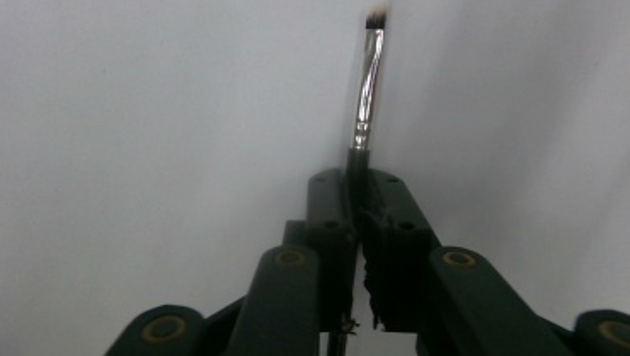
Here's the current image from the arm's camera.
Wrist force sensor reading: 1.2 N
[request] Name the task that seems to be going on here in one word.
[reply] Grasping
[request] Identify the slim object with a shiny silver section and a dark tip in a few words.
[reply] A small, thin brush
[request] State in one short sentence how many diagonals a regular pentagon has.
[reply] A regular pentagon has five diagonals.
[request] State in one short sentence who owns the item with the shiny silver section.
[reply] I can't tell from the photo who owns it.
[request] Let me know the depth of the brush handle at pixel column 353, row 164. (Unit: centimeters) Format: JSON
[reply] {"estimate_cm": 10.3}
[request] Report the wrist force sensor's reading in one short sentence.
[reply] The wrist force sensor reads 1.2 N.
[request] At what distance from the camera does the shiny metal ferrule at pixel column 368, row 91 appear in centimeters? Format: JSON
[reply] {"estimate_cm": 10.2}
